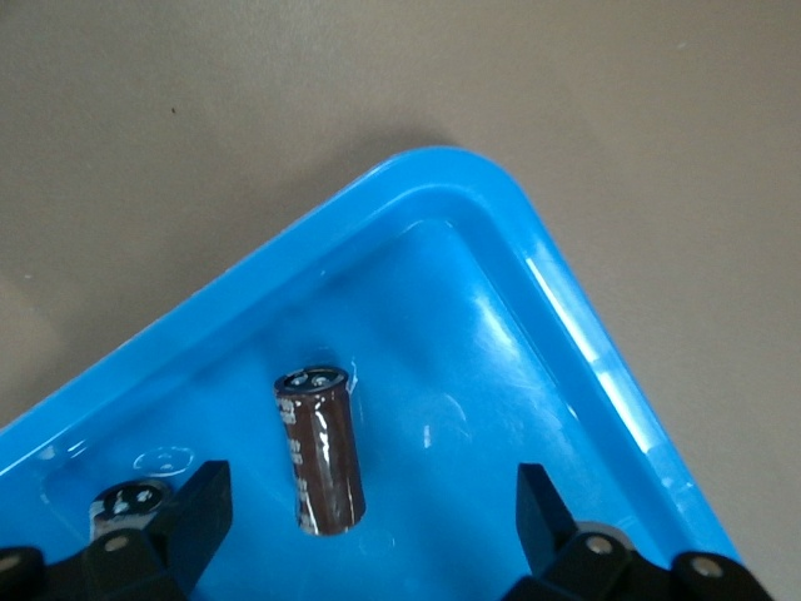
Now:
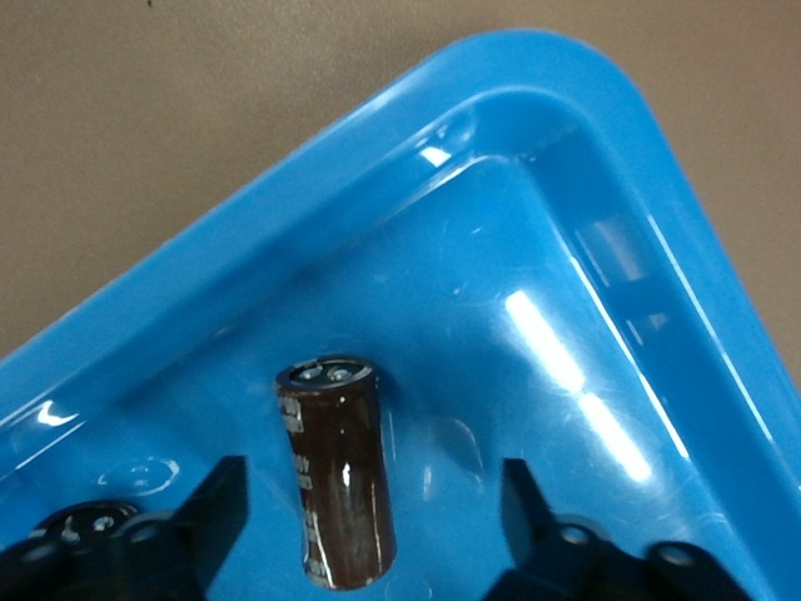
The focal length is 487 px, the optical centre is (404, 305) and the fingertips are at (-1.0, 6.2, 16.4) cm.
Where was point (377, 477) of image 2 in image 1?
[349, 454]
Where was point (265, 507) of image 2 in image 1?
[267, 479]
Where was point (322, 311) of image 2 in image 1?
[308, 330]
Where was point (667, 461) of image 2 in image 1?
[567, 437]
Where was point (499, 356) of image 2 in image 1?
[441, 362]
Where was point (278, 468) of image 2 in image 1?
[276, 450]
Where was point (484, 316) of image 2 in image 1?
[428, 333]
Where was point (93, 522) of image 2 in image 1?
[137, 495]
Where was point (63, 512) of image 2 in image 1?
[111, 489]
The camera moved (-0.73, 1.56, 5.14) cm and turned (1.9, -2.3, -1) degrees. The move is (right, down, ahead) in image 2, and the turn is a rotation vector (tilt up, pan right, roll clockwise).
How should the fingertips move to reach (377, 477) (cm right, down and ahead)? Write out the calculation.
Same point in image 1: (349, 454)
Lens distortion: small
Without the rotation = (349, 454) rotated by (-1.9, 2.3, 1) degrees = (365, 470)
Disparity in x = 365 − 377 = -12 px
Pixels from centre = 365 − 404 = -39 px
Depth = (focal length × move right − pixels from centre × move ahead) / disparity = (487 × (-0.73) − (-39) × 5.14) / (-12) = (-355.51 − (-200.46)) / (-12) = -155.05 / (-12) = 12.9 cm
Right of the camera = (x − centre x) × depth / focal length = (377 − 404) × 12.9 / 487 = -0.7 cm
Down from the camera = (y − centre y) × depth / focal length = (477 − 305) × 12.9 / 487 = 4.6 cm
From the fingertips = (right, down, depth) − fingertips = (-0.7, 4.6, 12.9) − (-1.0, 6.2, 16.4) = (0.3, -1.6, -3.5) cm
Is that point where the fingertips would close? no
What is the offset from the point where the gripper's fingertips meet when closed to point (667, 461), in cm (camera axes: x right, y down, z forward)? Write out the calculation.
Same point in image 1: (567, 437)
Lens distortion: small
Without the rotation = (567, 437) rotated by (-1.9, 2.3, 1) degrees = (588, 460)
Disparity in x = 588 − 667 = -79 px
Pixels from centre = 588 − 404 = 184 px
Depth = (focal length × move right − pixels from centre × move ahead) / disparity = (487 × (-0.73) − 184 × 5.14) / (-79) = (-355.51 − 945.76) / (-79) = -1301.27 / (-79) = 16.5 cm
Right of the camera = (x − centre x) × depth / focal length = (667 − 404) × 16.5 / 487 = 8.9 cm
Down from the camera = (y − centre y) × depth / focal length = (461 − 305) × 16.5 / 487 = 5.3 cm
From the fingertips = (right, down, depth) − fingertips = (8.9, 5.3, 16.5) − (-1.0, 6.2, 16.4) = (9.9, -0.9, 0.1) cm
Is that point where the fingertips would close? no
